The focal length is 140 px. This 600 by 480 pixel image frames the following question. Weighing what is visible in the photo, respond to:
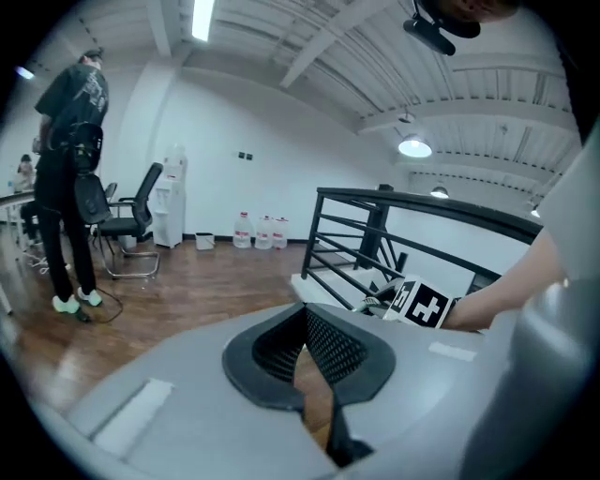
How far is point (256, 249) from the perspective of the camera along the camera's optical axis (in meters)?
1.969

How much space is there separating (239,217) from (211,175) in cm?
68.6

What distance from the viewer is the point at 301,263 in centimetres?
182.8

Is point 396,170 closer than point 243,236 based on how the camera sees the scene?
No

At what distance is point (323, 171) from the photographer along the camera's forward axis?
91.28 inches

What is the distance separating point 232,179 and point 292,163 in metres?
0.911

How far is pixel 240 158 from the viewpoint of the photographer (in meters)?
1.686

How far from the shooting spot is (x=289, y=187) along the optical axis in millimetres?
2137

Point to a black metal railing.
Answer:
(376, 225)

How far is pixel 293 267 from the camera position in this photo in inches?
66.57

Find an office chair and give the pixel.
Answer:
(131, 225)

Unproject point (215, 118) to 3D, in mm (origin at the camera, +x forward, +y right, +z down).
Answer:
(1331, -1116, -1558)

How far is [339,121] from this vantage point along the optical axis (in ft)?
6.995

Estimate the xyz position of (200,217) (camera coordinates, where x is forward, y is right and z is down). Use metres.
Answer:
(1.687, -1.385, -0.287)

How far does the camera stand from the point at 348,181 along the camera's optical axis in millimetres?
2623

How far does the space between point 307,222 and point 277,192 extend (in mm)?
756

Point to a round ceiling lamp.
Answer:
[414, 148]

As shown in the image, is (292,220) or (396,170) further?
(396,170)

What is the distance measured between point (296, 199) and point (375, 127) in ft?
6.723

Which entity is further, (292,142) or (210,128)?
(292,142)
